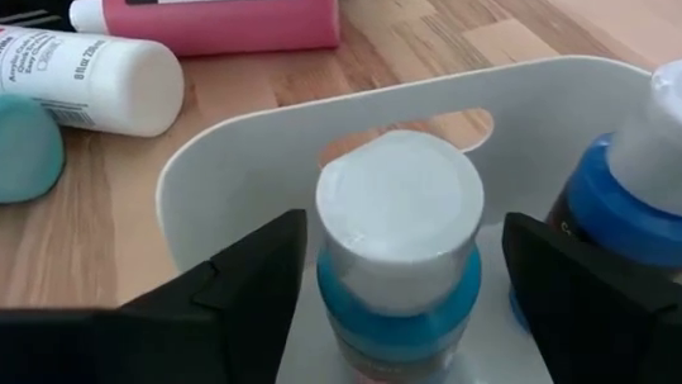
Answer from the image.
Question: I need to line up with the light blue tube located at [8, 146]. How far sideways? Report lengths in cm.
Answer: 16.9 cm to the left

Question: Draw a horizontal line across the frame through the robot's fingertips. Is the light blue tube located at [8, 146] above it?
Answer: Yes

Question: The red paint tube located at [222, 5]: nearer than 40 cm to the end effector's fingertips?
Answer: Yes

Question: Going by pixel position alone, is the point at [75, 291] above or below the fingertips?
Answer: Below

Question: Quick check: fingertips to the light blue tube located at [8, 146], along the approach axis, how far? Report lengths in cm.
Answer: 7.3 cm

